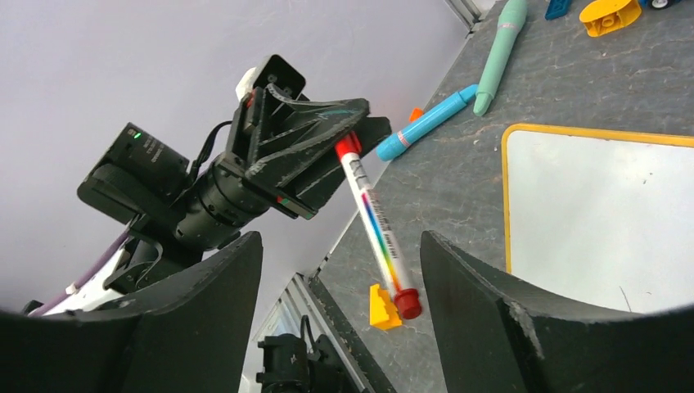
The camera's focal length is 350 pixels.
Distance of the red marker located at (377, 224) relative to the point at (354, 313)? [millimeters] 507
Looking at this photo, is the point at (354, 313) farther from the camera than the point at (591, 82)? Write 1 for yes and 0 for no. 1
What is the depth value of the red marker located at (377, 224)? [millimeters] 158
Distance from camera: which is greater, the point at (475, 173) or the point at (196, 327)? point at (475, 173)
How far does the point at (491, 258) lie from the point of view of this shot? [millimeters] 472
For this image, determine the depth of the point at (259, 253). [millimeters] 135
